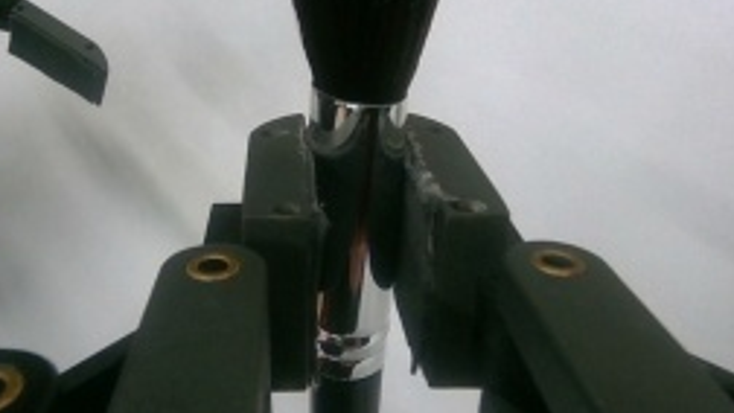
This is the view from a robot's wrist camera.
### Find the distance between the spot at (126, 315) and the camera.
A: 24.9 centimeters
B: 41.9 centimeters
A: 24.9 centimeters

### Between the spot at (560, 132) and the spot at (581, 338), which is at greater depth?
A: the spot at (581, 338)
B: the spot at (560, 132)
B: the spot at (560, 132)

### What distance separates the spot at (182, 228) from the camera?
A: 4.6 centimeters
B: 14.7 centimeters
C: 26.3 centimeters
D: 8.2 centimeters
C: 26.3 centimeters

